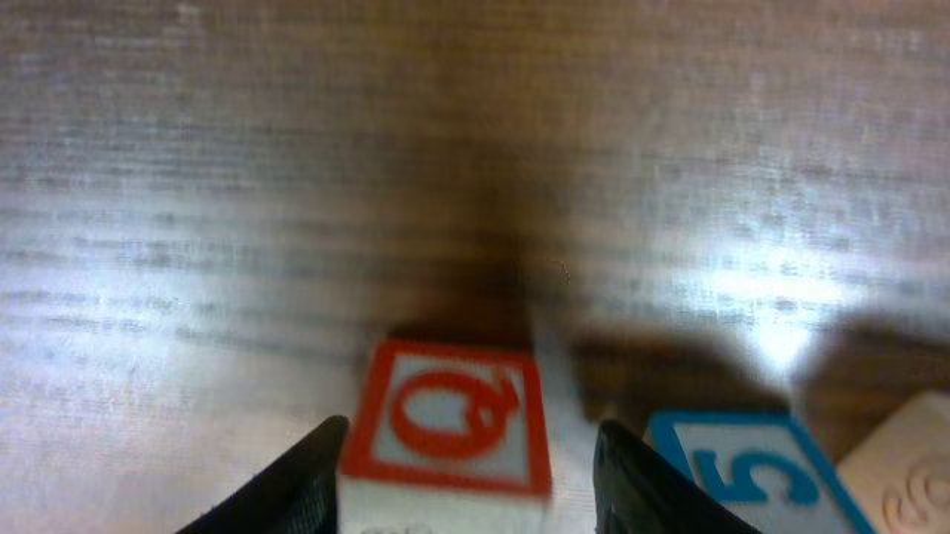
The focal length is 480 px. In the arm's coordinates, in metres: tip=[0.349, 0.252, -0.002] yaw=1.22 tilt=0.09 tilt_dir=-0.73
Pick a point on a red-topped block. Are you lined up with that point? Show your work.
Red-topped block: at (443, 465)
Going straight down, the gripper lands at: (471, 415)
Error right in the image ≈ -0.003 m
Error up in the image ≈ 0.018 m, after correcting for the viewing angle (in raw pixels, the point is below the landing spot)
Image right, in the arm's axes = (cos(yaw), sin(yaw)) = (cos(1.22), sin(1.22)) = (0.344, 0.939)
Image up, in the arm's axes = (-sin(yaw), cos(yaw)) = (-0.939, 0.344)
Move = error right × image right + error up × image up = -0.003 × (0.344, 0.939) + 0.018 × (-0.939, 0.344) = (-0.018, 0.003) m
Target = tip + move = (0.349, 0.252) + (-0.018, 0.003) = (0.331, 0.255) m
Distance to move = √((-0.018)² + 0.003²) = 0.018 m
Lined up (within 0.02 m)? 0.018 < 0.02, so yes
